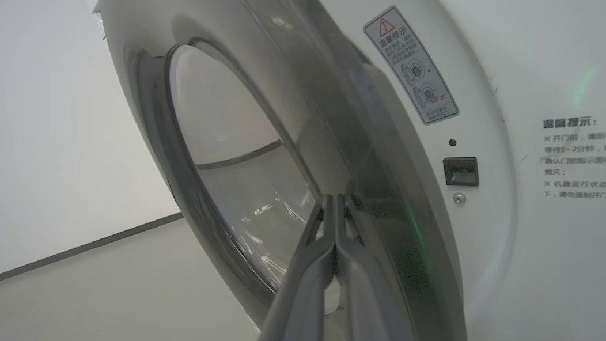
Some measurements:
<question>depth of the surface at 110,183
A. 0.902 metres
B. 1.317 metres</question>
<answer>B</answer>
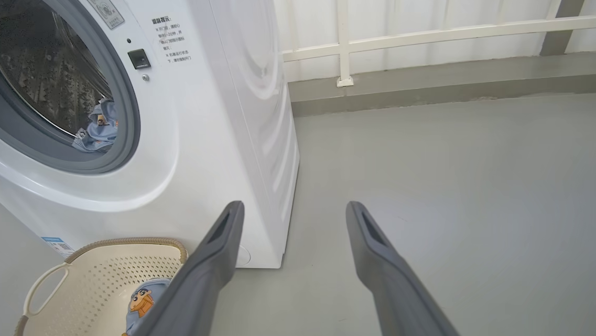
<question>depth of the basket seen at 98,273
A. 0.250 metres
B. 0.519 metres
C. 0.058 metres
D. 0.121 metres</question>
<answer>B</answer>
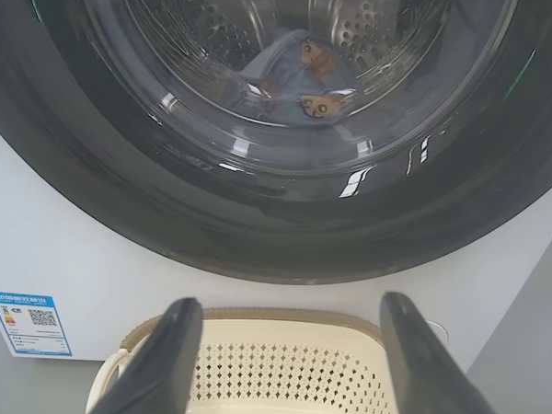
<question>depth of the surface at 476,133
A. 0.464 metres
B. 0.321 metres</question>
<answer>B</answer>
